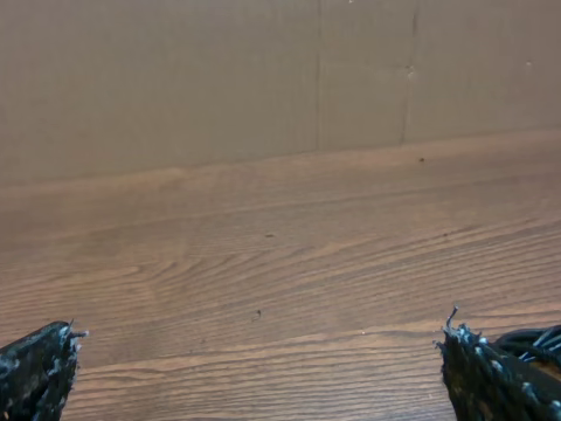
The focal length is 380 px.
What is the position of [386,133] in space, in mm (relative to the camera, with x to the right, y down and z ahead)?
(176, -128, 642)

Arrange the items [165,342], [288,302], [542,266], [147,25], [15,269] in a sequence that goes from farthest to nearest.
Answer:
[147,25] > [15,269] > [542,266] > [288,302] > [165,342]

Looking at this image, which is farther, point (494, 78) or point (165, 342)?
point (494, 78)

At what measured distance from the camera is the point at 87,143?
1.886 feet

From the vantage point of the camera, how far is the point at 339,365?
28.1 centimetres

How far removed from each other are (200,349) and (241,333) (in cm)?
3.5

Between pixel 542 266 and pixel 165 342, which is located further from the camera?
pixel 542 266

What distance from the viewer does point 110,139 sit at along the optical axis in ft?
1.898

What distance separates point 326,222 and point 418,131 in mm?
307

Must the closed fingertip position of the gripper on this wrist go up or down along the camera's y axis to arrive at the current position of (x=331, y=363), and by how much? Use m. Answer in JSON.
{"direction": "down", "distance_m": 0.080}

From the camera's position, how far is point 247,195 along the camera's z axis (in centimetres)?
51.5

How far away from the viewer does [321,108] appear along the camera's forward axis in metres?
0.605

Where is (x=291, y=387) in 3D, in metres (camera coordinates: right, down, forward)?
(0.008, 0.125, 0.268)

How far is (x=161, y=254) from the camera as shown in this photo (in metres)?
0.411

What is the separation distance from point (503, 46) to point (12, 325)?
0.739 metres

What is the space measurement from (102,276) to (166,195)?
0.566ft

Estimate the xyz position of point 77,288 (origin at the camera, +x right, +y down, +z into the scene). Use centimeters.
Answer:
(-20.1, 7.7, 36.7)

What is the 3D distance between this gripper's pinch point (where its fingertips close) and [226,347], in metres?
0.222

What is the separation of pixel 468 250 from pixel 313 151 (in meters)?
0.313

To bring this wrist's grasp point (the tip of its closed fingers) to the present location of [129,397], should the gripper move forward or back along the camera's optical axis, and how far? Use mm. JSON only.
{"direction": "forward", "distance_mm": 170}

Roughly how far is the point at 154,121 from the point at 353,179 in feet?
1.023

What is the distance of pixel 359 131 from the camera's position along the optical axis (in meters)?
0.634

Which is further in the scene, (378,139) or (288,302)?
(378,139)

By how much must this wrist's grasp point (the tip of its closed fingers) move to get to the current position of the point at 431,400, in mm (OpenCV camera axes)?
(106, 93, 161)

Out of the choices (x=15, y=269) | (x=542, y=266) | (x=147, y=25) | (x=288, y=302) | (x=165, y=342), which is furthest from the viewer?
(x=147, y=25)

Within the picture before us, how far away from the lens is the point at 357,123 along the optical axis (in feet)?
2.055

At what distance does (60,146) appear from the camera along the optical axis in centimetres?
57.2
